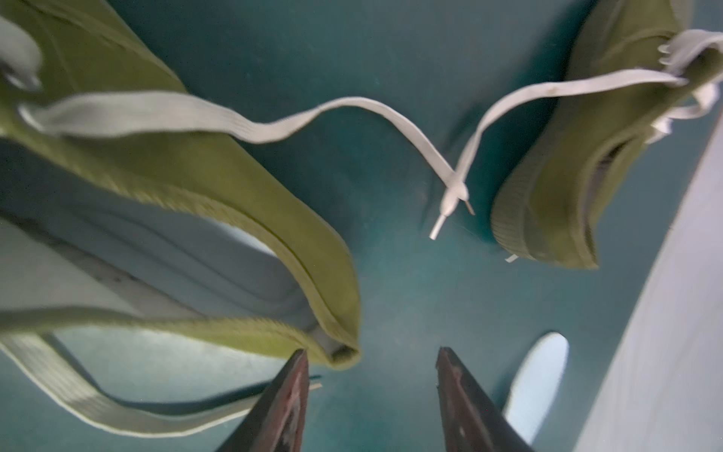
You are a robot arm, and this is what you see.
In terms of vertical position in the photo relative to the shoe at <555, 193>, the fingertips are further down.
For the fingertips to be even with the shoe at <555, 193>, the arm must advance 11.7 cm.
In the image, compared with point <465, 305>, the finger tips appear lower.
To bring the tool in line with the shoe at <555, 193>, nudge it right.
